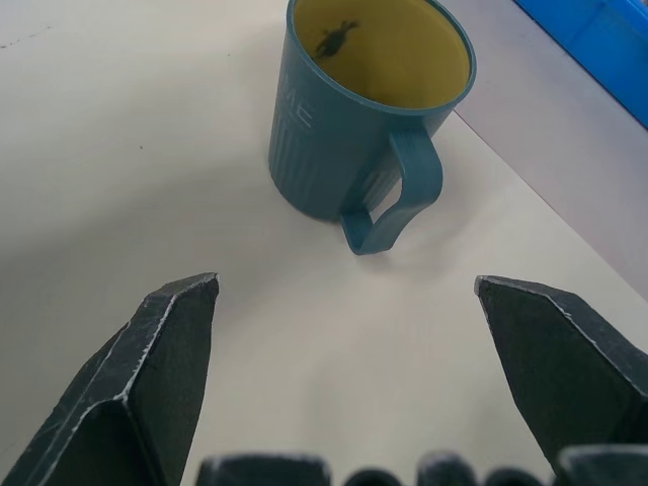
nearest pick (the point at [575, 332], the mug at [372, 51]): The point at [575, 332].
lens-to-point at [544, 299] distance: 76 mm.
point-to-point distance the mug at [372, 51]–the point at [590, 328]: 167 mm.
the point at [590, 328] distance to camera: 67 mm.
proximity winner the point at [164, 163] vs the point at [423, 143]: The point at [423, 143].
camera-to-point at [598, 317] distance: 69 mm.
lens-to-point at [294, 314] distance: 195 mm.
